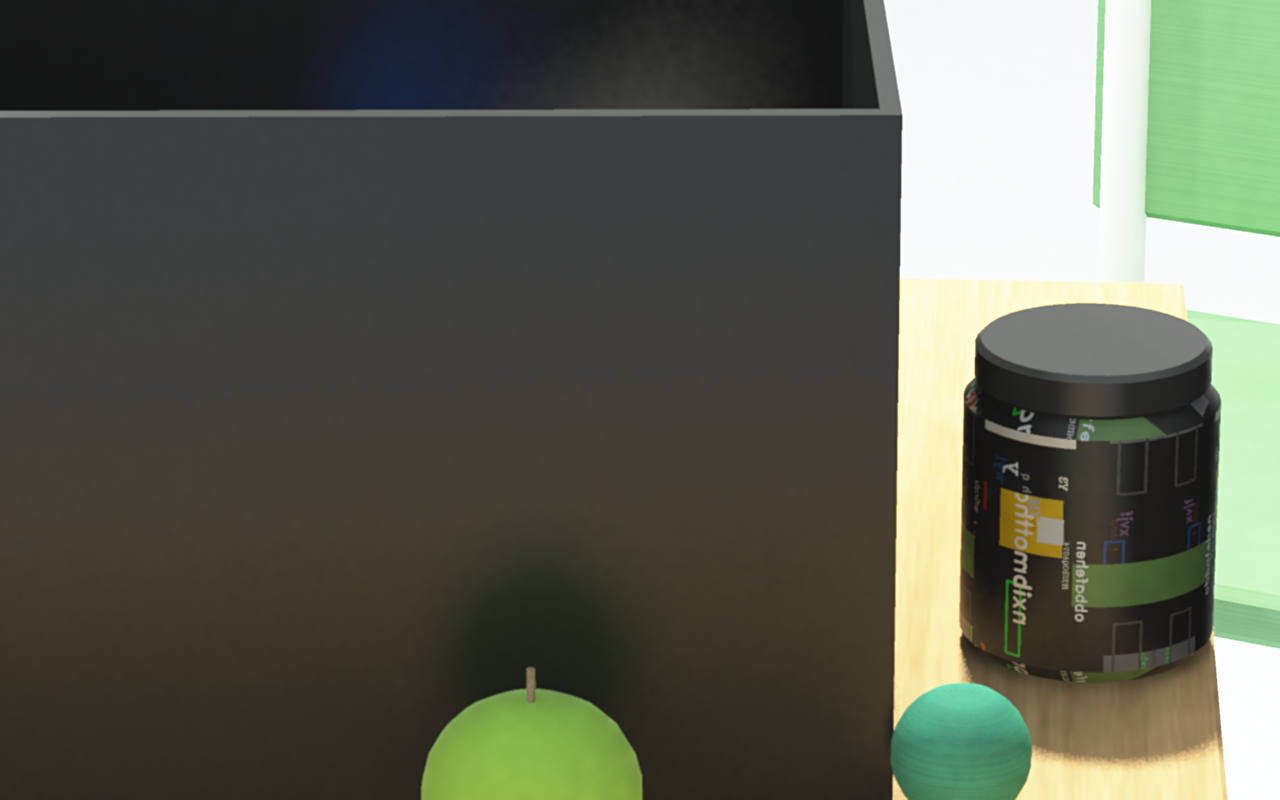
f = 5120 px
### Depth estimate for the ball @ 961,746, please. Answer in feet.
roughly 5.0 feet

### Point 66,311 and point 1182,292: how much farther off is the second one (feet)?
roughly 1.7 feet

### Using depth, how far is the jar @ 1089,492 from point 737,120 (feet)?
roughly 0.7 feet

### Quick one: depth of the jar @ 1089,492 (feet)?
roughly 5.3 feet

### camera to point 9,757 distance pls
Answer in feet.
roughly 5.1 feet

